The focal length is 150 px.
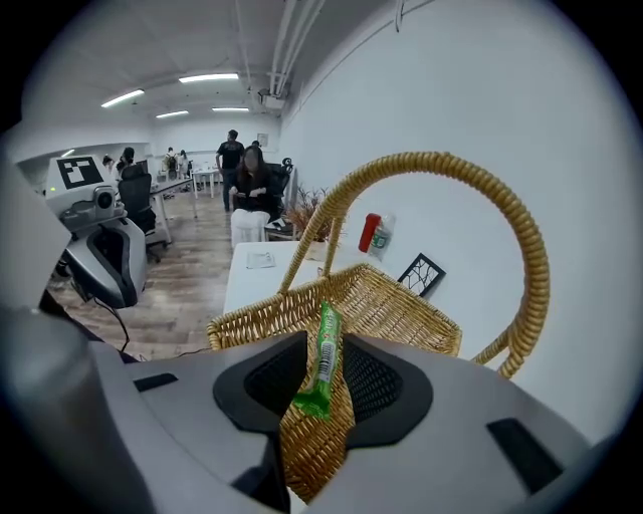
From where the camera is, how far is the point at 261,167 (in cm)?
131.6

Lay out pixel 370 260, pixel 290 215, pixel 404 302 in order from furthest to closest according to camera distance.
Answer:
pixel 370 260 → pixel 290 215 → pixel 404 302

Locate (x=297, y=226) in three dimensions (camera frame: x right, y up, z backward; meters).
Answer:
(-0.086, 0.110, -0.524)

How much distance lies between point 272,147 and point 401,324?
218.24 inches

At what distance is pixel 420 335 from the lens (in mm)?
145

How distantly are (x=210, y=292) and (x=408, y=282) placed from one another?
1.51 meters

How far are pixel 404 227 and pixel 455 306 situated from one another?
32.7 cm

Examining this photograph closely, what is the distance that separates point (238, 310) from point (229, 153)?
3.56 meters

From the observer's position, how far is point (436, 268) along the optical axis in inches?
16.09

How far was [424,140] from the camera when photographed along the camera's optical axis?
0.40 m

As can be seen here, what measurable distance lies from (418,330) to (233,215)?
72.00 inches

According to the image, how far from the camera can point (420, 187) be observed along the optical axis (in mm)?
449

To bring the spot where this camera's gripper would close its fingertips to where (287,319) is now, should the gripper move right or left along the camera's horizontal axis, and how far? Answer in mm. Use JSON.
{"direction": "left", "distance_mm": 29}

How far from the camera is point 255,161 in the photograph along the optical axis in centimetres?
125.2

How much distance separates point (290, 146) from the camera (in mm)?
2576

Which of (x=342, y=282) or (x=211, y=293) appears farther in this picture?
(x=211, y=293)

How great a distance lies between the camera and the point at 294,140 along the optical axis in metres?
2.32

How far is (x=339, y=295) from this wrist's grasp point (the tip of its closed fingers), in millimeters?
90

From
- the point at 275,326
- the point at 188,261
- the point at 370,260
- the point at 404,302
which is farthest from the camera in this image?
the point at 188,261

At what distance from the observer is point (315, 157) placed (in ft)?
4.63

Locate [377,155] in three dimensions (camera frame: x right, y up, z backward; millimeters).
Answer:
(267, 497, -629)

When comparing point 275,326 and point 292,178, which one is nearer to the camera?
point 275,326

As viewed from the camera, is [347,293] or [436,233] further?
[436,233]

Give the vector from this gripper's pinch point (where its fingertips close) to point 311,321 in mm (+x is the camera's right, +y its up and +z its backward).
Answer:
(-5, -20, -57)

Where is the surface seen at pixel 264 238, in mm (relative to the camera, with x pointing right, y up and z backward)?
(-622, 206, -1573)

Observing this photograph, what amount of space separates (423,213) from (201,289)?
170.4 cm

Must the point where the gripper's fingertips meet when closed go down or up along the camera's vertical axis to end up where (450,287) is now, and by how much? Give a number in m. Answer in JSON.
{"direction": "down", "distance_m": 0.035}
